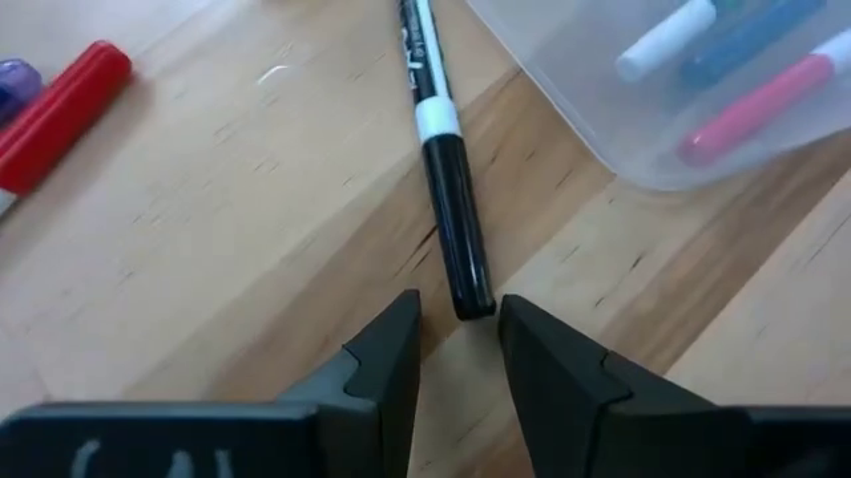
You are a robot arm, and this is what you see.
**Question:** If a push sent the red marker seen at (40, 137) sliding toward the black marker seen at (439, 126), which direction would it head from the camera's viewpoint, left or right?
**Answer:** right

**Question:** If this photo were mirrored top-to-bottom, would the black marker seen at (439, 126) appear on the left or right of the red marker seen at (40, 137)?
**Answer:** right

